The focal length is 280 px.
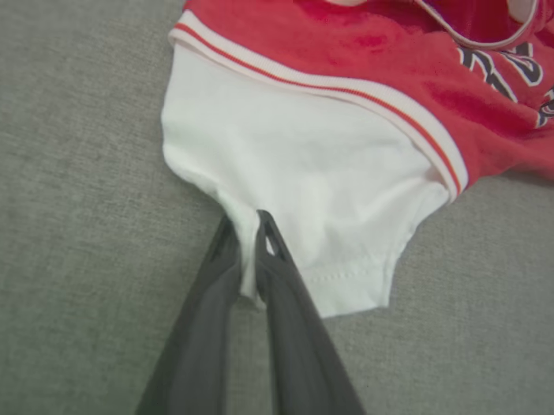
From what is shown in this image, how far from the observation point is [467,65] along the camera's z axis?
6.12 inches

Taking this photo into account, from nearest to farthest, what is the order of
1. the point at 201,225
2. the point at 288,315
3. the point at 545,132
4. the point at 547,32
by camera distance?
the point at 288,315 < the point at 201,225 < the point at 545,132 < the point at 547,32

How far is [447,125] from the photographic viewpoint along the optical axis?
0.135 metres

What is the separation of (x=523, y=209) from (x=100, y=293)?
222 millimetres

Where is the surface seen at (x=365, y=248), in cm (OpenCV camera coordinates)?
(3.5, 1.6, 11.6)

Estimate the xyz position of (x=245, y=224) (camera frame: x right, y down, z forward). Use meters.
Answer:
(-0.010, 0.006, 0.093)

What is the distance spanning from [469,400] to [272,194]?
126 mm

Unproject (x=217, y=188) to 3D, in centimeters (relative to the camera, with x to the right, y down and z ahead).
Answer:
(-2.2, -0.7, 10.3)

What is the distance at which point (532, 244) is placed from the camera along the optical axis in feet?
0.546

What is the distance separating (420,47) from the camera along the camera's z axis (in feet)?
0.492

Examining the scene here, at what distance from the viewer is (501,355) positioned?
14.0 centimetres

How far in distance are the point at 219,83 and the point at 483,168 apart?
5.63 inches

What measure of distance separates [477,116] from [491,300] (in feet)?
0.313

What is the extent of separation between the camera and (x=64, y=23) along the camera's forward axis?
0.365ft

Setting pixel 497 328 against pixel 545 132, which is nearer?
pixel 497 328

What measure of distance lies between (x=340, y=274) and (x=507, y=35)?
179 mm

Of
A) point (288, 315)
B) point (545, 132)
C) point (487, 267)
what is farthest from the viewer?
point (545, 132)

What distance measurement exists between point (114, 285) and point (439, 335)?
0.136 m

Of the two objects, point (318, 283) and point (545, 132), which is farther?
point (545, 132)

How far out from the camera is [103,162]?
3.96 inches

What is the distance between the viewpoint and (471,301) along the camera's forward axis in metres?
0.141

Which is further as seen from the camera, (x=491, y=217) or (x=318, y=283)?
(x=491, y=217)

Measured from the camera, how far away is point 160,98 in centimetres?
11.5
